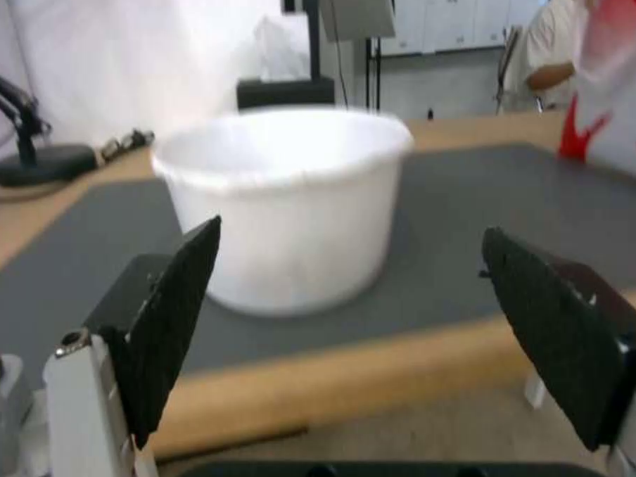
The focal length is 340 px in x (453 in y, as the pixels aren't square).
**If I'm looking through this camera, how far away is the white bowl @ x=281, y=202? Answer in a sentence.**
The camera sees the white bowl @ x=281, y=202 at a depth of 0.233m.

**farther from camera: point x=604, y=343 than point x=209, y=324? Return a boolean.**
False

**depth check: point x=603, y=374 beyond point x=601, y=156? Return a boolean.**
False

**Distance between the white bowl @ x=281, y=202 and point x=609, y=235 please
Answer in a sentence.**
The real-world distance between the white bowl @ x=281, y=202 and point x=609, y=235 is approximately 0.368m.

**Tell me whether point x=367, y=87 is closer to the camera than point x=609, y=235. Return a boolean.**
False

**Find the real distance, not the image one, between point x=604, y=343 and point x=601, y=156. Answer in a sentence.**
The distance from point x=604, y=343 to point x=601, y=156 is 0.600m.

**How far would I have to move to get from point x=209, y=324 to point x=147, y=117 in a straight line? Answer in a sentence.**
distance from point x=209, y=324 to point x=147, y=117 is roughly 0.635m

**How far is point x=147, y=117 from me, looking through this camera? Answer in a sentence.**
The camera is separated from point x=147, y=117 by 0.777m.

